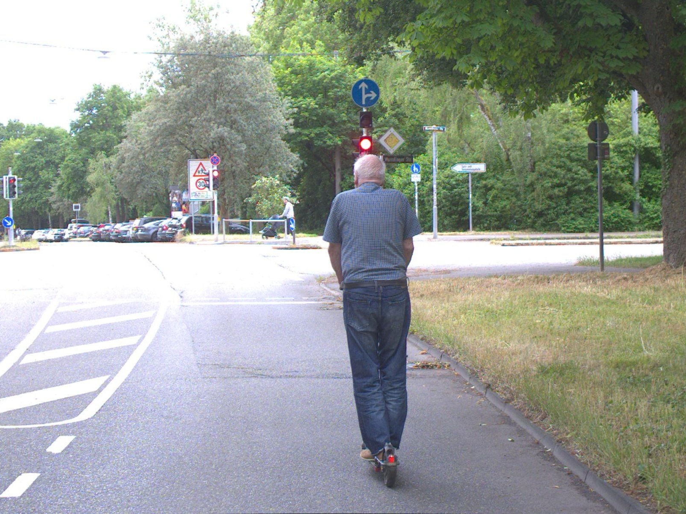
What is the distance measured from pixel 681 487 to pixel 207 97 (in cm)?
6367

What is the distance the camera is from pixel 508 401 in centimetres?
1189

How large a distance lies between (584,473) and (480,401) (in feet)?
12.1

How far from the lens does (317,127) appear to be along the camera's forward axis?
79526mm

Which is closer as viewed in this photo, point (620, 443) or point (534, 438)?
point (620, 443)

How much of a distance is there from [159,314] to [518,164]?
137 ft

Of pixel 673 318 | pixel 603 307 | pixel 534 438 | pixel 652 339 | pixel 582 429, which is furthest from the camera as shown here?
pixel 603 307

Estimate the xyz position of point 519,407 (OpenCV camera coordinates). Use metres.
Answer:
(1.37, 1.16, 11.46)

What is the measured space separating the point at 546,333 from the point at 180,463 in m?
6.61

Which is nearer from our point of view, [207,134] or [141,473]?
[141,473]

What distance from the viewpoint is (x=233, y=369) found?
14891 mm

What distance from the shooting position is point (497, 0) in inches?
837

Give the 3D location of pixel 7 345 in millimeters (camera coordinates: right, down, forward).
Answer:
(-4083, 1079, 17875)

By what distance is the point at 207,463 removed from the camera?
365 inches

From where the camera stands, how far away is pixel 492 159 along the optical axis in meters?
63.3

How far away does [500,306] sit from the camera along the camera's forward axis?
61.9 ft

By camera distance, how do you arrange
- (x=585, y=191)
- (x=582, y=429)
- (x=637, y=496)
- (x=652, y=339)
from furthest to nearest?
(x=585, y=191)
(x=652, y=339)
(x=582, y=429)
(x=637, y=496)

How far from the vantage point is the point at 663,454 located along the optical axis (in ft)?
27.2

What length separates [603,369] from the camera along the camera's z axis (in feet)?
39.8

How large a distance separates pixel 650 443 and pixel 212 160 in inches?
2497

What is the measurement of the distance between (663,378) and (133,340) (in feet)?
28.8

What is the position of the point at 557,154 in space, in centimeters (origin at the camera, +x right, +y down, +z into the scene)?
(906, -431, 6206)

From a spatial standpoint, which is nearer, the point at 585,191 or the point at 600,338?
the point at 600,338
